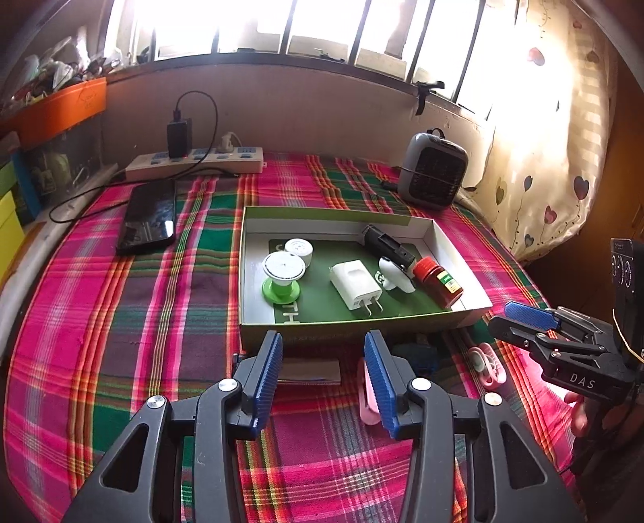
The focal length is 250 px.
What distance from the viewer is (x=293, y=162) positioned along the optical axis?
1.488 feet

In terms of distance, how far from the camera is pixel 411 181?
1.271 ft

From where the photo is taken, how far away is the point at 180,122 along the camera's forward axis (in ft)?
1.000

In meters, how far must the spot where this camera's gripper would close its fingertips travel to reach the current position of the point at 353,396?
0.071

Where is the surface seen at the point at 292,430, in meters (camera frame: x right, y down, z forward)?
(-0.020, 0.105, 0.141)

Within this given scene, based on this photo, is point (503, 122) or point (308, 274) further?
point (503, 122)

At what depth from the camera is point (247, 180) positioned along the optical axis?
35.8 cm

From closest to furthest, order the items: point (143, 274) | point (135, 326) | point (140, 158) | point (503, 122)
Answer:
point (135, 326), point (143, 274), point (140, 158), point (503, 122)

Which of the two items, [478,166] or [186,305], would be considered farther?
[478,166]

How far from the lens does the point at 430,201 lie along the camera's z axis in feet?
1.332

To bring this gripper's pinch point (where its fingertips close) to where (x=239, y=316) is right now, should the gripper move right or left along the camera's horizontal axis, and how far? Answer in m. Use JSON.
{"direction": "left", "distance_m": 0.053}

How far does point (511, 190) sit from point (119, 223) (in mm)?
808

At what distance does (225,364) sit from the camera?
164 millimetres

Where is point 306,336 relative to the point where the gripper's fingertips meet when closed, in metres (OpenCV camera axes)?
(-0.010, 0.009, 0.039)

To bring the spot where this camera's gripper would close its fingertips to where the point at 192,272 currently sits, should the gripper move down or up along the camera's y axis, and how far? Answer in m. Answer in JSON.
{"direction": "up", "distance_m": 0.035}

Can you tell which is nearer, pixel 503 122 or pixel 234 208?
pixel 234 208

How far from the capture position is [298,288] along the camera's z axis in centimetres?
22.0

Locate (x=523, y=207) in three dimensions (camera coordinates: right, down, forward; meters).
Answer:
(0.526, -0.172, 0.473)

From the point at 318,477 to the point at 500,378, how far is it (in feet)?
0.600

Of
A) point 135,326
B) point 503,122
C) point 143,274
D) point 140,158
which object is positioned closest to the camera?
point 135,326

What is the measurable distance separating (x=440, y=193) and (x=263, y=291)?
1.176 ft

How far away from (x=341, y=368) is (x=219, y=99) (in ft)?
1.663

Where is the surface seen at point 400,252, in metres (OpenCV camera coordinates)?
(0.087, -0.022, 0.264)

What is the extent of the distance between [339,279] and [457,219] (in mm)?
348

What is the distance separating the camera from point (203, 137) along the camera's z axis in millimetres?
414

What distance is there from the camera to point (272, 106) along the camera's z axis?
1.347 ft

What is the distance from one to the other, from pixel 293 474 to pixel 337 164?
20.39 inches
